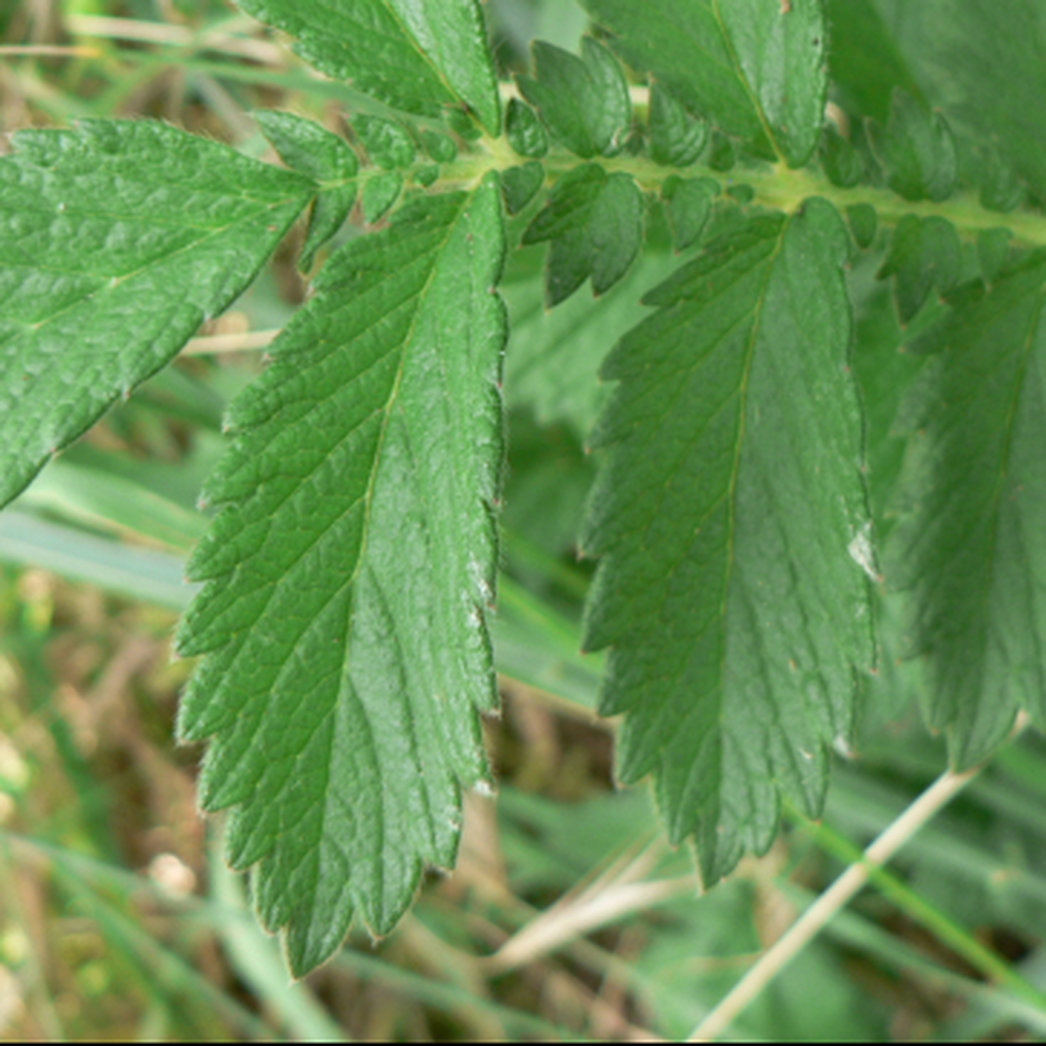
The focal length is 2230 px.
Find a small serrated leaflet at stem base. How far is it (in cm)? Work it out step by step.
Location: (358, 577)
Endpoints: (295, 969), (422, 197)
Size in pixels = √((422 - 295)² + (969 - 197)²) = 782 px
Actual size ≈ 4.8 cm
Distance from the camera = focal length · actual size / size in pixels = 2230 · 4.8 / 782 = 13.7 cm
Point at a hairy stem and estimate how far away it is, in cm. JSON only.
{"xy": [1012, 226], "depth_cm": 16.2}
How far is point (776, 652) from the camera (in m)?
0.149
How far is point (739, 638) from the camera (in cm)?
15.0
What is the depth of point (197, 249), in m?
0.137
